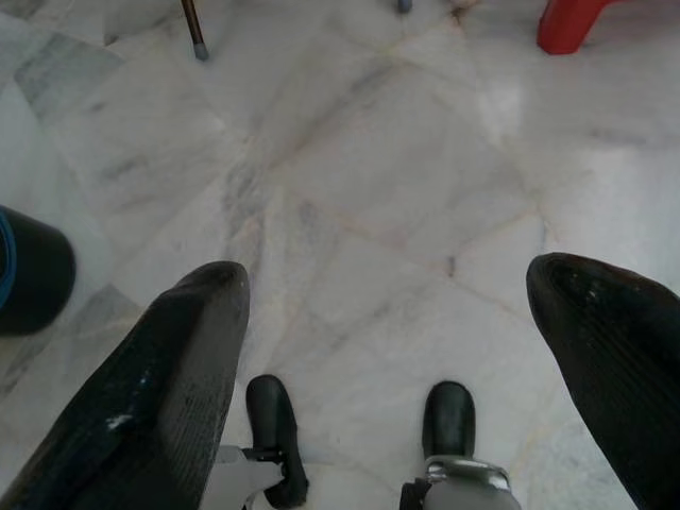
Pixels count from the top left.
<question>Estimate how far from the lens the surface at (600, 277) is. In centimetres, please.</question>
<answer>7.7 cm</answer>
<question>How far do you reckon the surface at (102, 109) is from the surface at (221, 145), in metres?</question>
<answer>0.303 m</answer>
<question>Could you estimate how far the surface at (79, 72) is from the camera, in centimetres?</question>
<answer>93.2 cm</answer>
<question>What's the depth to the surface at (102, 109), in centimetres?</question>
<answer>90.0 cm</answer>
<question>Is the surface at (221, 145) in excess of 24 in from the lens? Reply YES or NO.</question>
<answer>YES</answer>
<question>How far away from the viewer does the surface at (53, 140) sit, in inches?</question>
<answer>35.9 in</answer>
